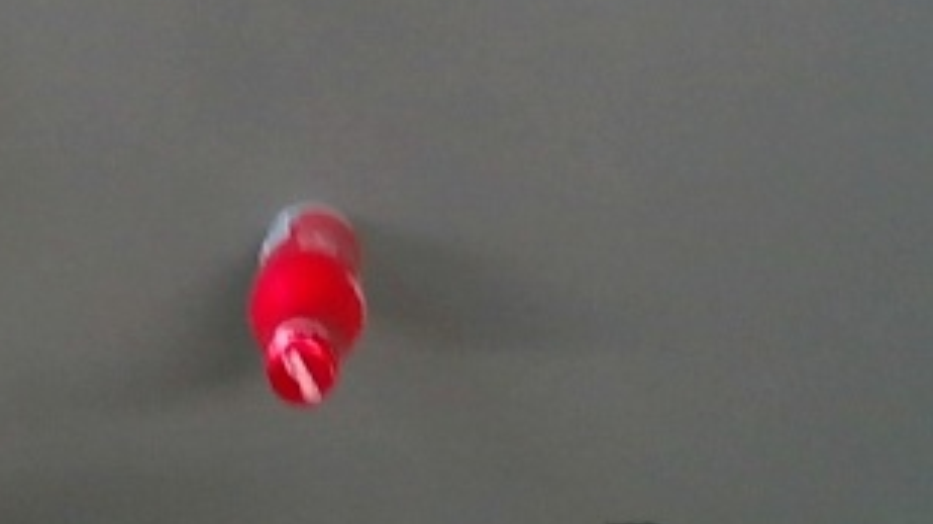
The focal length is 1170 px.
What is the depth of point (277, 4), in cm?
60.2
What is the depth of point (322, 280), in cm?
51.9
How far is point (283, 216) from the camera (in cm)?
61.6
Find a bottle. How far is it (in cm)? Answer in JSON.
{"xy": [310, 304], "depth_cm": 50.4}
